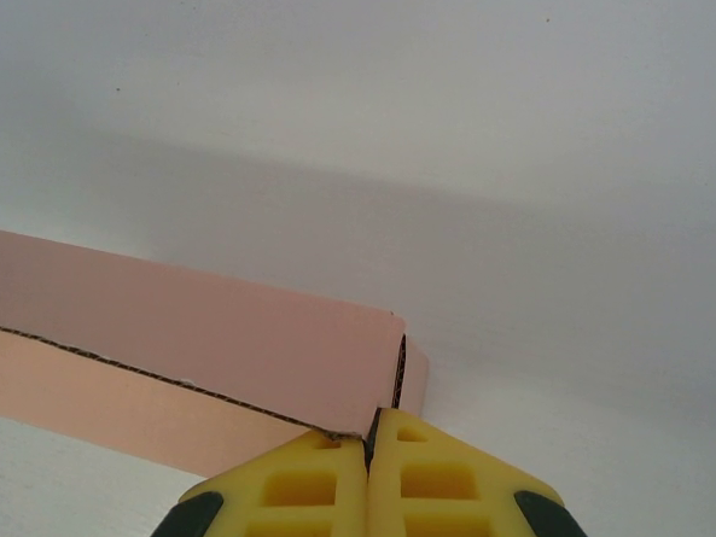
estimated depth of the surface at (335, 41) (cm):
25
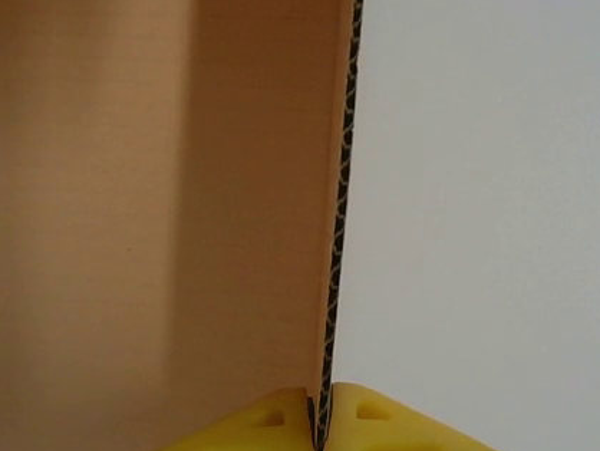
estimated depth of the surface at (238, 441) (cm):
7
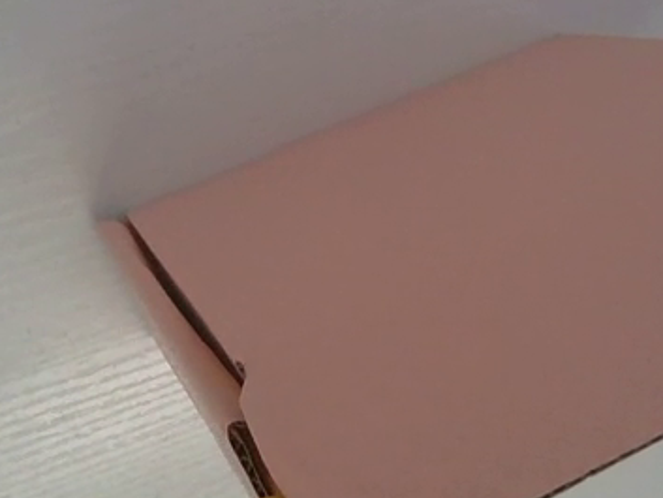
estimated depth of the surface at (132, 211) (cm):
19
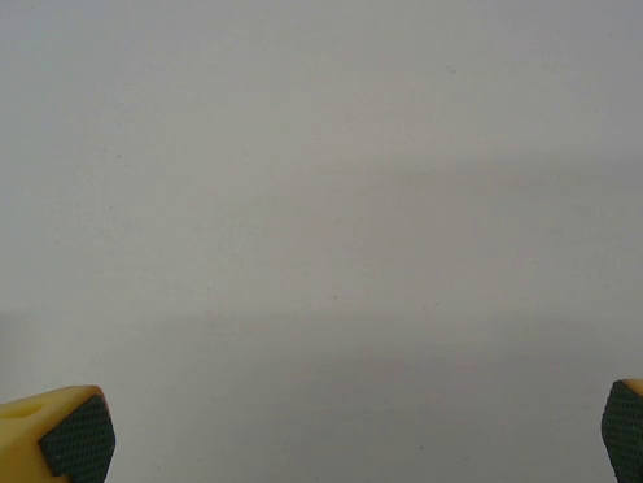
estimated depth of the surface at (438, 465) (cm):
14
